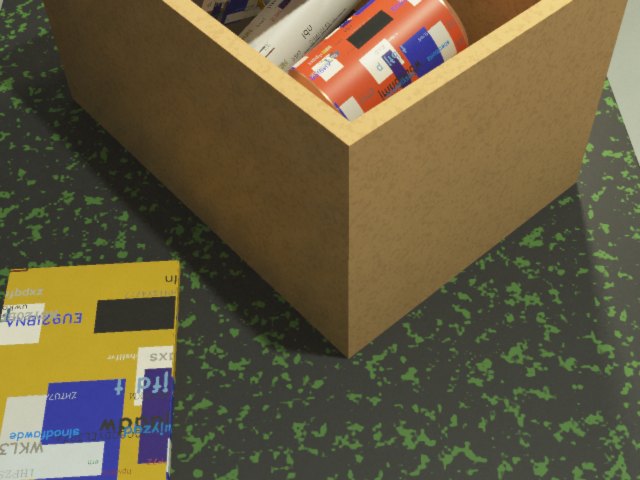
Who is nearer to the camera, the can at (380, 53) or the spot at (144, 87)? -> can at (380, 53)
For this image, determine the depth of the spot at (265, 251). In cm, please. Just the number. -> 69.5
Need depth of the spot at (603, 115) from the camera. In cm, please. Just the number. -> 83.7
